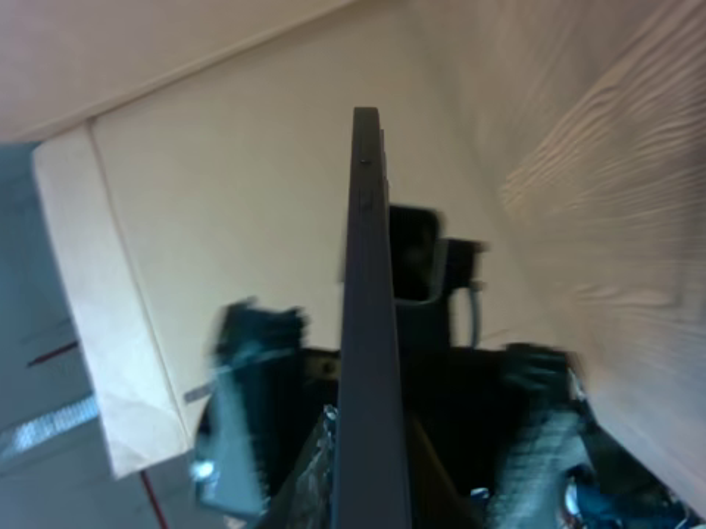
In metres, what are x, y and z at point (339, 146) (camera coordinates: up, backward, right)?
(0.210, -0.849, -0.023)

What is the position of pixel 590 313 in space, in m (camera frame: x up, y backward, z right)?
(-0.059, -0.555, 0.286)

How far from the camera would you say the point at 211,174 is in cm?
87.2

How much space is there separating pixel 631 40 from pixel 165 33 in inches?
26.10

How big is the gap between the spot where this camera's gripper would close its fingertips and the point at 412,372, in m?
0.088

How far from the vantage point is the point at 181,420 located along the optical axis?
2.836ft

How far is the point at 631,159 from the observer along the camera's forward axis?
31.7cm

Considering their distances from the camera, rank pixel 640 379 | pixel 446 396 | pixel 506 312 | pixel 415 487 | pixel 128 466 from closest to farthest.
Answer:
pixel 415 487 → pixel 446 396 → pixel 640 379 → pixel 506 312 → pixel 128 466

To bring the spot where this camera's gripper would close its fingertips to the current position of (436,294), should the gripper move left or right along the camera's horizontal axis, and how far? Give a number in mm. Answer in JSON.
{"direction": "right", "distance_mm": 30}

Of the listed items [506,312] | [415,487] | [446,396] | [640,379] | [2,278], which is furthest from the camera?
[2,278]

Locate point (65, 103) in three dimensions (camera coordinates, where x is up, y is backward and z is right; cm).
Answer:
(26.2, -79.9, -46.5)

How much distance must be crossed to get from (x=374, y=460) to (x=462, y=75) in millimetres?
689

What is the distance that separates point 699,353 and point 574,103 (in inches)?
8.35

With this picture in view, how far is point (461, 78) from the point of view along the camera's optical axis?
68.4cm

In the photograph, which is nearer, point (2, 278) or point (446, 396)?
point (446, 396)

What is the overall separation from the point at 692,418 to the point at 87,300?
92.3cm

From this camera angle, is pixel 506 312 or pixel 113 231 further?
pixel 113 231

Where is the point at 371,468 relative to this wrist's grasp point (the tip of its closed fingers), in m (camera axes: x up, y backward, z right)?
(0.008, 0.032, -0.004)

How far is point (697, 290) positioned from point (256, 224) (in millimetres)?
692

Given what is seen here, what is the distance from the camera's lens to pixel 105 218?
0.891 metres

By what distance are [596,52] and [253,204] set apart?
2.145 ft

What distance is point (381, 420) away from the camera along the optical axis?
0.218ft

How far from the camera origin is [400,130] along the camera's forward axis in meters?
0.840

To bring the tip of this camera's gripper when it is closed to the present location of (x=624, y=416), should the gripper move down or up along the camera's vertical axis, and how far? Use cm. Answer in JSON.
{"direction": "down", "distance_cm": 16.6}

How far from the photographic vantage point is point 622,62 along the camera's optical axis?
0.278 meters

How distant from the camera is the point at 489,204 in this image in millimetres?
825

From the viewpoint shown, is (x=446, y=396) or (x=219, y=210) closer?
(x=446, y=396)
